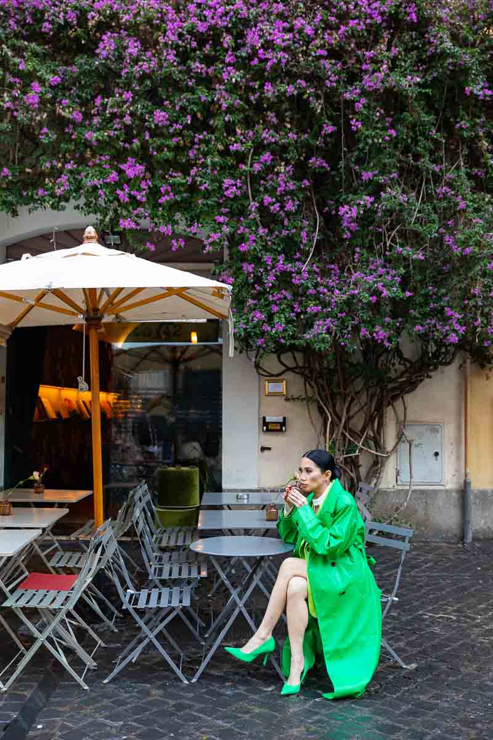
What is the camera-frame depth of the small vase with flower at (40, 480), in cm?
722.3
